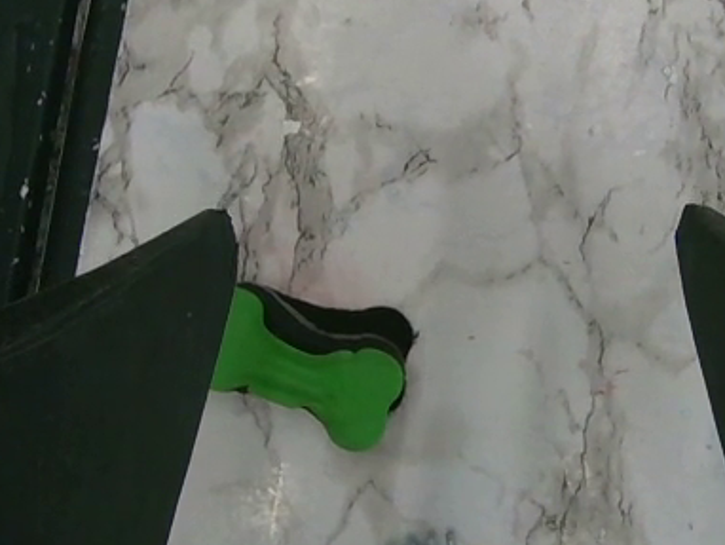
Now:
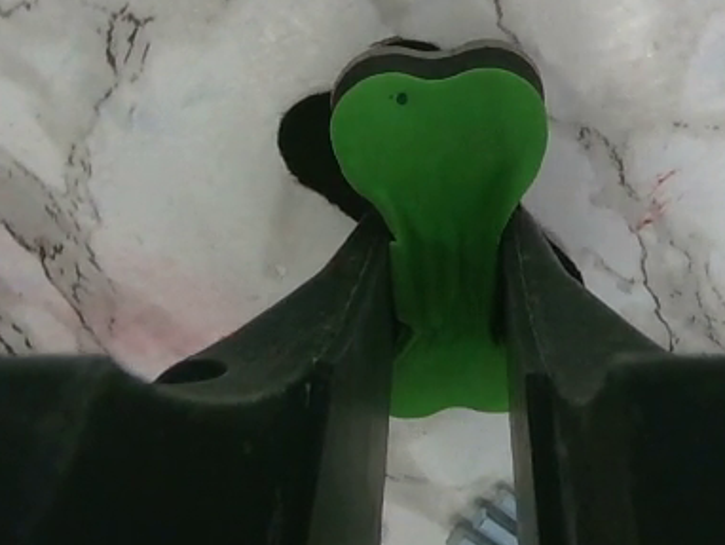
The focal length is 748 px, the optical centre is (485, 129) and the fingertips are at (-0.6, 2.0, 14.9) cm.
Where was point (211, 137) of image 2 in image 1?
[421, 226]
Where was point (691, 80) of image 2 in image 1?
[655, 324]
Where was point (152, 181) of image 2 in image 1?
[381, 230]
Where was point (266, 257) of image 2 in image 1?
[404, 299]
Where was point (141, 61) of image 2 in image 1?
[417, 175]
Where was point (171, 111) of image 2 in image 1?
[414, 203]
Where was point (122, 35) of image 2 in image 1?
[418, 160]
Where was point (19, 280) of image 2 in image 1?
[281, 240]
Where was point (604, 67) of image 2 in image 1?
[617, 294]
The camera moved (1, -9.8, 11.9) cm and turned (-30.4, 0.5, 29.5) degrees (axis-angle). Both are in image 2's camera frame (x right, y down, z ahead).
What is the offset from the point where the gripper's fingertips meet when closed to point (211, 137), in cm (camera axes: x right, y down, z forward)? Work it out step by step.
Match in image 1: (421, 226)
Lens distortion: small
Corrected for the turn = (421, 226) rotated by (30.4, -0.5, -29.5) degrees = (363, -146)
Shift in y = -146 - 137 = -283 px
Pixels from centre = -146 - 129 = -275 px
Depth = (focal length × move down - pixels from centre × move ahead) / shift = (748 × (-9.8) - (-275) × 11.9) / (-283) = (-7330.4 - (-3272.5)) / (-283) = -4057.9 / (-283) = 14.3 cm
Right of the camera = (x - centre x) × depth / focal length = (211 - 485) × 14.3 / 748 = -5.2 cm
Down from the camera = (y - centre y) × depth / focal length = (137 - 129) × 14.3 / 748 = 0.2 cm
Offset = (right, down, depth) - fingertips = (-5.2, 0.2, 14.3) - (-0.6, 2.0, 14.9) = (-4.6, -1.8, -0.6) cm
Is that point where the fingertips would close? maybe
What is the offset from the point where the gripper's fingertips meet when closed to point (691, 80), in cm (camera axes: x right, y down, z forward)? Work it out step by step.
Match in image 1: (655, 324)
Lens distortion: small
Corrected for the turn = (655, 324) rotated by (30.4, -0.5, -29.5) degrees = (626, -178)
Shift in y = -178 - 80 = -258 px
Pixels from centre = -178 - 129 = -307 px
Depth = (focal length × move down - pixels from centre × move ahead) / shift = (748 × (-9.8) - (-307) × 11.9) / (-258) = (-7330.4 - (-3653.3)) / (-258) = -3677.1 / (-258) = 14.3 cm
Right of the camera = (x - centre x) × depth / focal length = (691 - 485) × 14.3 / 748 = 3.9 cm
Down from the camera = (y - centre y) × depth / focal length = (80 - 129) × 14.3 / 748 = -0.9 cm
Offset = (right, down, depth) - fingertips = (3.9, -0.9, 14.3) - (-0.6, 2.0, 14.9) = (4.5, -2.9, -0.6) cm
Is that point where the fingertips would close? no
